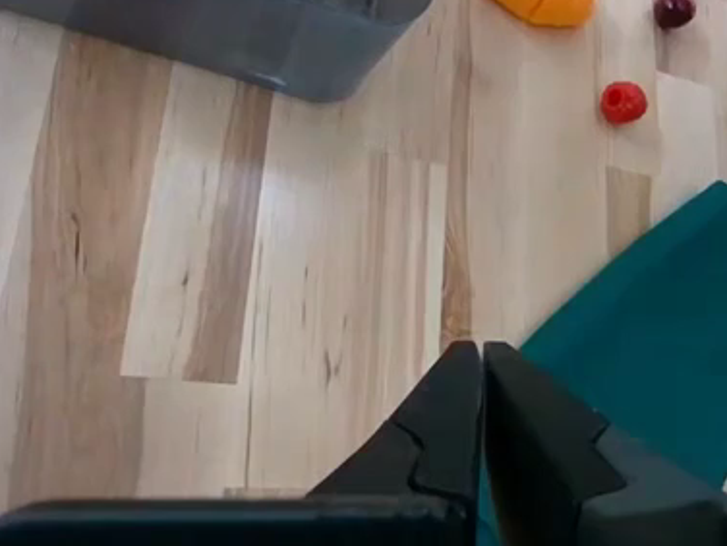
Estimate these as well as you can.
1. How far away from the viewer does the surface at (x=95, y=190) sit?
26.6 cm.
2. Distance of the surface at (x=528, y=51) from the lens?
33.9 cm.
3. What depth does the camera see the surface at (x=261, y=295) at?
27.4 cm.
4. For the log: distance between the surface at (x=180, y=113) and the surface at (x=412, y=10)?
11.3 cm.
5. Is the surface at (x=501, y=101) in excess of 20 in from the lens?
Nope.
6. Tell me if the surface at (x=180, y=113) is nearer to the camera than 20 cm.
Nope.
